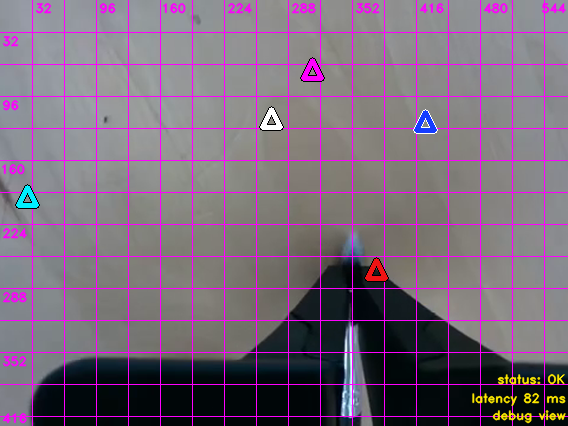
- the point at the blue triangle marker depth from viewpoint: 3.3 inches.
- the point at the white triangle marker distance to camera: 3.3 inches.
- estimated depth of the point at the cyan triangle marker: 3.5 inches.
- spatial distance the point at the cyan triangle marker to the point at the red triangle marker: 3.2 inches.
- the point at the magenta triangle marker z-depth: 3.2 inches.
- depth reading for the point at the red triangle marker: 3.7 inches.
